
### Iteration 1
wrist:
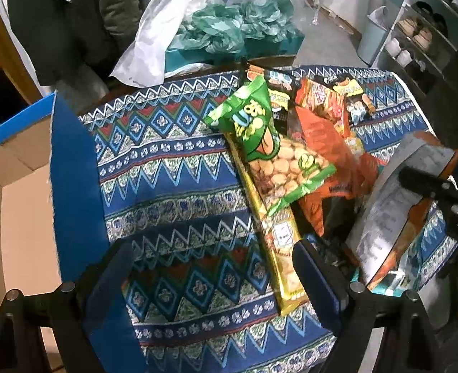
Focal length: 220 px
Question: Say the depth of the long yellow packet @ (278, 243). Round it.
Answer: 21 centimeters


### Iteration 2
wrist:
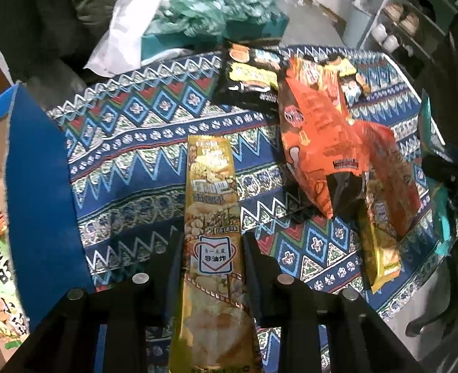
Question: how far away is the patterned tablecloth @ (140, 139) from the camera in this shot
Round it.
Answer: 21 centimeters

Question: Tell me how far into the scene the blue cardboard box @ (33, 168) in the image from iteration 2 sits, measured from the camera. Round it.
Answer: 13 centimeters

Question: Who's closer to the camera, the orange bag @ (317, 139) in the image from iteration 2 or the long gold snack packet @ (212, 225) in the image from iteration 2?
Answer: the long gold snack packet

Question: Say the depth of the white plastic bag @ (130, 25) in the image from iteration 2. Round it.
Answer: 29 centimeters

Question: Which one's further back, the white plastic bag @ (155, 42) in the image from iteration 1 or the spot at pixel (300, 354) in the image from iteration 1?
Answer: the white plastic bag @ (155, 42) in the image from iteration 1

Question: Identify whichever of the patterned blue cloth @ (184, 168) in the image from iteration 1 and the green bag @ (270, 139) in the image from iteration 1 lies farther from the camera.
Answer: the patterned blue cloth

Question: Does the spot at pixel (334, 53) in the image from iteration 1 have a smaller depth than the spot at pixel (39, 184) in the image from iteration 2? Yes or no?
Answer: no

